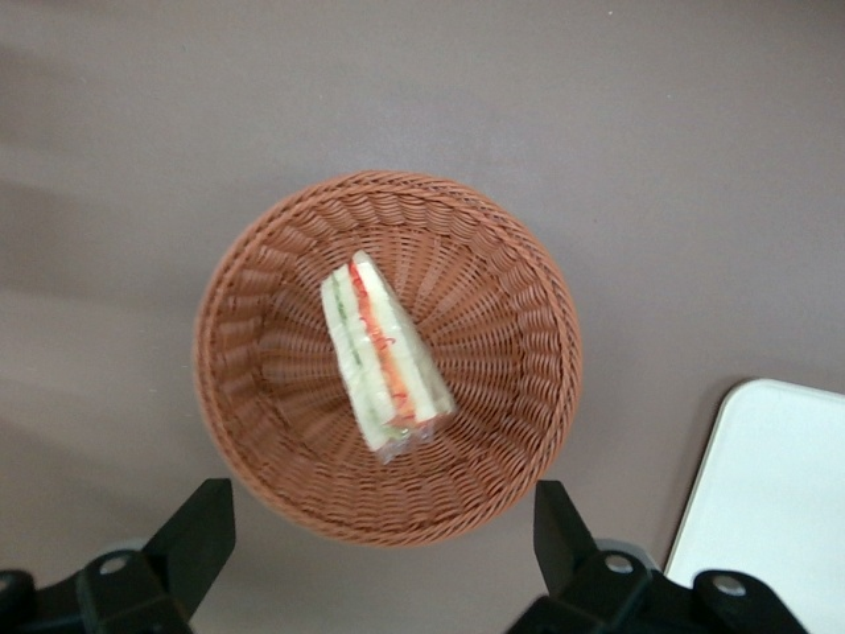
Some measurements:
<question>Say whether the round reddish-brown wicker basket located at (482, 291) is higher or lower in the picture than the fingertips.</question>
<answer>higher</answer>
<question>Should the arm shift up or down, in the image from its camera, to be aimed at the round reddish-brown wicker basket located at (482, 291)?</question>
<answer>up</answer>
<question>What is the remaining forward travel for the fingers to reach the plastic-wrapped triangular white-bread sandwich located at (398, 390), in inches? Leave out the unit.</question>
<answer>6.4</answer>
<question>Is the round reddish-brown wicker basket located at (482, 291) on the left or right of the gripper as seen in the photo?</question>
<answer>right</answer>
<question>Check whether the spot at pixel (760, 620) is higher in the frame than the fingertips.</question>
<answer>no</answer>
